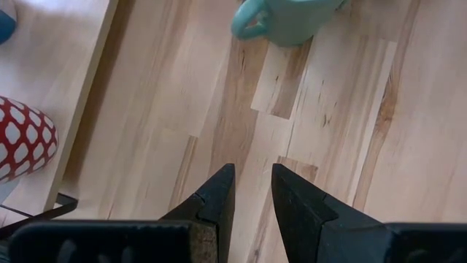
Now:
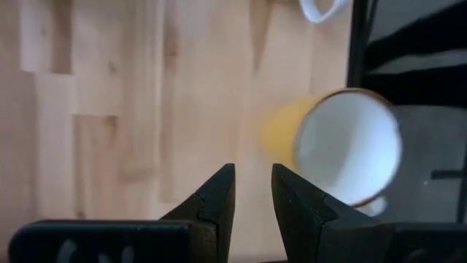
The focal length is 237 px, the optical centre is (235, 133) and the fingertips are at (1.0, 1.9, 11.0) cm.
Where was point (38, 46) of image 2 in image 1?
[270, 87]
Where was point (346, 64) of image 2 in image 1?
out of view
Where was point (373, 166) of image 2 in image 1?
out of view
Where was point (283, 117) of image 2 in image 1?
out of view
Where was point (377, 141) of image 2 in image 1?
out of view
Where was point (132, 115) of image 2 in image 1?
[332, 169]
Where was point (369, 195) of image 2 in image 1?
out of view
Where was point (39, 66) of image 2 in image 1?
[265, 105]
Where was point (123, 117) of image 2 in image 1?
[323, 169]
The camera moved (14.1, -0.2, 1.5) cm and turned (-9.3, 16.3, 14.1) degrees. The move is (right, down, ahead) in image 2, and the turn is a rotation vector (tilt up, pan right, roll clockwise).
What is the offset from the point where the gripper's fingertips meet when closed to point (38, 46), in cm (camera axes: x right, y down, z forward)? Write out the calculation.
Match in image 1: (270, 87)
Lens distortion: small
Corrected for the turn = (270, 87) rotated by (9.3, -16.3, -14.1) degrees = (185, 46)
Disparity in x = 185 - 38 = 147 px
Pixels from centre = 185 - 235 = -50 px
Depth = (focal length * move right - pixels from centre * move ahead) / disparity = (237 * 14.1 - (-50) * 1.5) / 147 = (3341.7 - (-75)) / 147 = 3416.7 / 147 = 23.2 cm
Right of the camera: about -19.5 cm
Down from the camera: about -8.7 cm
From the fingertips = (right, down, depth) - fingertips = (-19.5, -8.7, 23.2) - (1.0, 1.9, 11.0) = (-20.5, -10.6, 12.2) cm
Would closing now pinch that exact spot? no
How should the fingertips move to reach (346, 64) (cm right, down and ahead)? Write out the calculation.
Match in image 1: out of view, so can't triangulate
Depth: about 30.0 cm
Right of the camera: about 14.2 cm
Down from the camera: about -8.8 cm
From the fingertips = (right, down, depth) - fingertips = (14.2, -8.8, 30.0) - (1.0, 1.9, 11.0) = (13.2, -10.7, 19.0) cm
Would closing now pinch that exact spot? no
